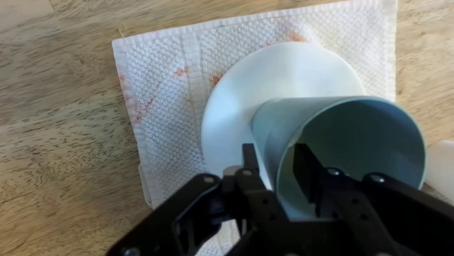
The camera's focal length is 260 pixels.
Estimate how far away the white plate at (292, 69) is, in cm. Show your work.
Physical span ≈ 15.5 cm
Opposite edges: (201, 135), (338, 56)
Span in the image = √((338 - 201)² + (135 - 56)²) = 158 px
Depth = focal length × physical span / span in the image = 260 × 15.5 / 158 = 25.5 cm
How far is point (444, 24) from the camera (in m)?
0.276
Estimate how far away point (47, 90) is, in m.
0.236
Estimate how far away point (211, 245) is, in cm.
28.9
